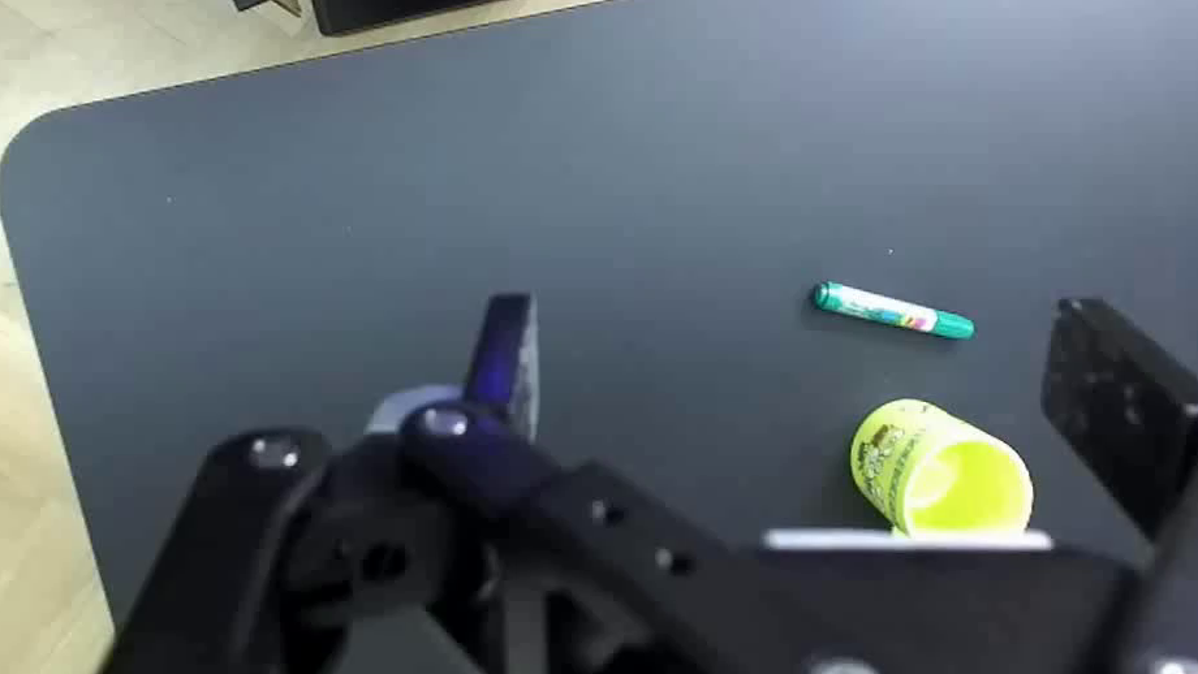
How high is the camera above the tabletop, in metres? 0.654 m
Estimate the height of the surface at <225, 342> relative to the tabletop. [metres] 0.000 m
